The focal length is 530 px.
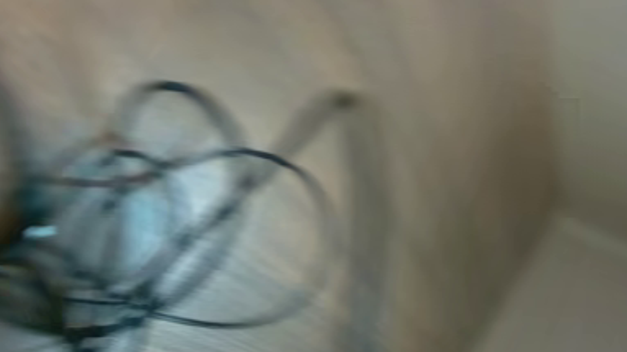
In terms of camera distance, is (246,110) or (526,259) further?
(526,259)

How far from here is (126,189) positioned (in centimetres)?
26.9

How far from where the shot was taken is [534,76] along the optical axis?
2.065 ft

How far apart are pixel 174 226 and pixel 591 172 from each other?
70.4 centimetres

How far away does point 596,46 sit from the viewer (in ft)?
1.923

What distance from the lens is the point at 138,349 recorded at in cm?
31.9

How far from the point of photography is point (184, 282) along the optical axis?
1.077 ft

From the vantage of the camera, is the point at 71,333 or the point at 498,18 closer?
the point at 71,333

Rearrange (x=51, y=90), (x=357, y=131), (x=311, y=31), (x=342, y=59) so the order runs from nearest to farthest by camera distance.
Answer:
(x=51, y=90) < (x=311, y=31) < (x=342, y=59) < (x=357, y=131)

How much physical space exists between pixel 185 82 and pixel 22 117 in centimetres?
8.4

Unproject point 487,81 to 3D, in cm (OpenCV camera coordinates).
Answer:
(17.0, -9.3, 54.4)

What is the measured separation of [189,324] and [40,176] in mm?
159

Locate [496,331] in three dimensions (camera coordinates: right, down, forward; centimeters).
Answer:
(32.9, 28.1, 97.0)

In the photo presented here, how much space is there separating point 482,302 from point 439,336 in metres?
0.125

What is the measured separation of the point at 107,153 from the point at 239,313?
179 millimetres

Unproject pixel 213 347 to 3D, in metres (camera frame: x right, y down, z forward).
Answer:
(-0.073, 0.125, 0.377)

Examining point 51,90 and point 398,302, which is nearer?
point 51,90

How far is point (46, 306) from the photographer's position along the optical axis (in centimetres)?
25.8

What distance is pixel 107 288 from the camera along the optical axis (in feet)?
0.931

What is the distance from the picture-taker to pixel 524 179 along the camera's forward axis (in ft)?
2.491

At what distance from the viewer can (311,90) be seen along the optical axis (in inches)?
13.79

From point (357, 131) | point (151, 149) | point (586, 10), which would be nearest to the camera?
point (151, 149)

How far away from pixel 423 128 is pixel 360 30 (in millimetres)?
147
